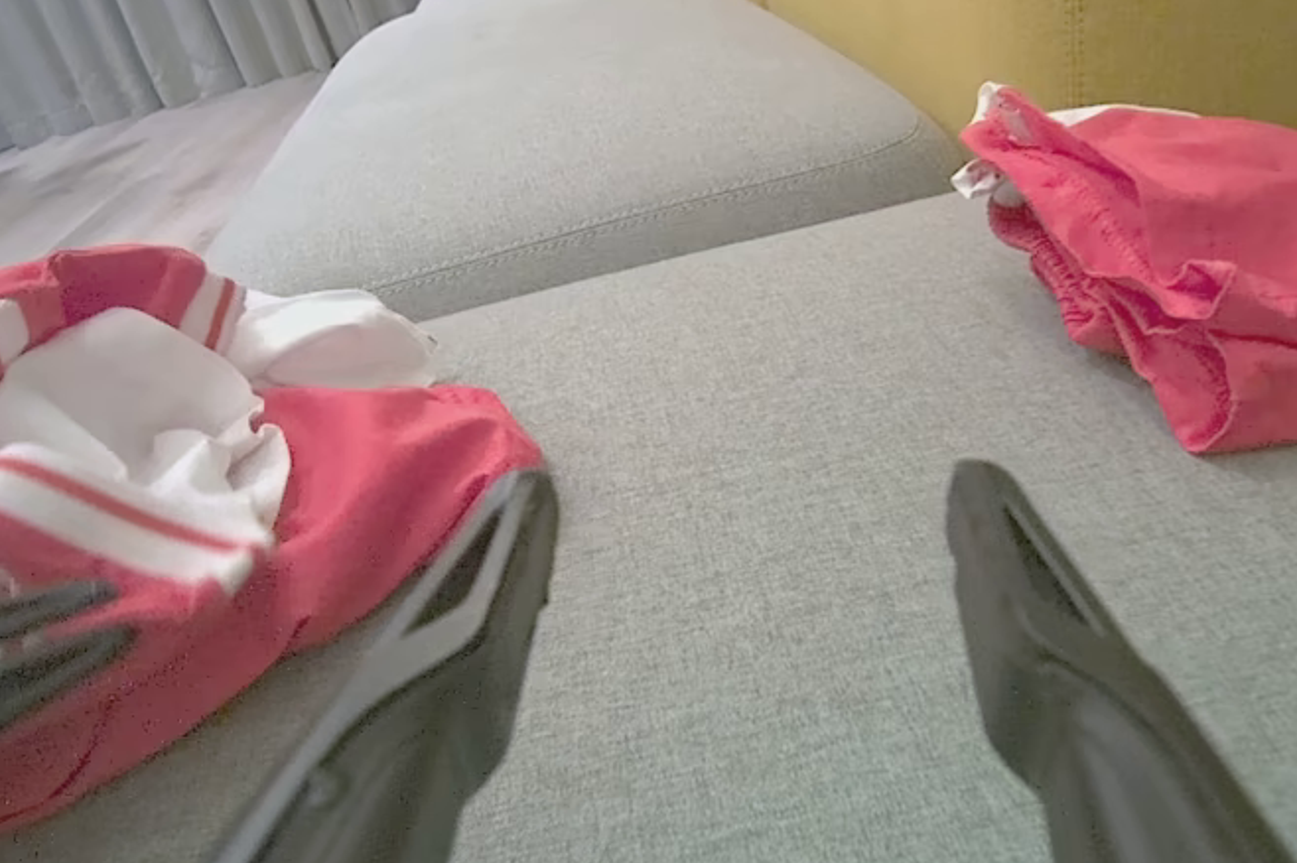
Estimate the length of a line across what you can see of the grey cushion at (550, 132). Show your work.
True size ≈ 49.4 cm
Opposite edges: (237, 209), (846, 61)
Size in the image = √((846 − 237)² + (209 − 61)²) = 627 px
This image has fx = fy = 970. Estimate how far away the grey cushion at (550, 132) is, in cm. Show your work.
Depth = focal length × true size ÷ size in the image = 970 × 49.4 ÷ 627 = 76.4 cm
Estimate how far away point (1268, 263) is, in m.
0.256
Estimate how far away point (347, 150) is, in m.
0.788
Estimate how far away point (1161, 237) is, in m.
0.261
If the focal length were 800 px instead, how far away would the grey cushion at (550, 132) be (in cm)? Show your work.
Depth = focal length × true size ÷ size in the image = 800 × 49.4 ÷ 627 = 63.0 cm
